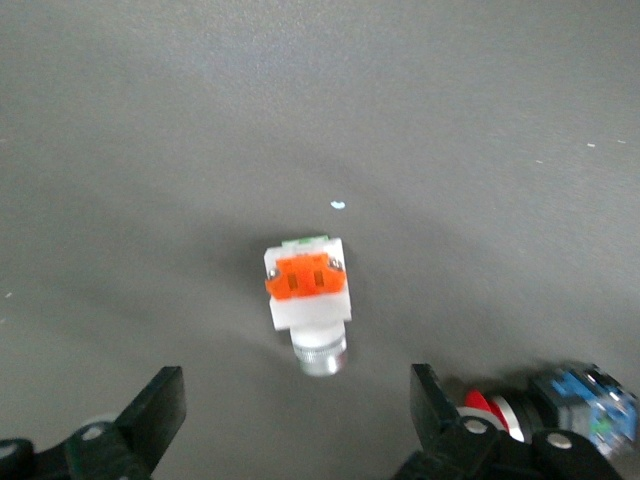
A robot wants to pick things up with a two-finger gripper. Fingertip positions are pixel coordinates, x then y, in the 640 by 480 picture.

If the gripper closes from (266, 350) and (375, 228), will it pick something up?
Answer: Yes

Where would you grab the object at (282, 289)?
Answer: [[258, 307], [370, 292]]

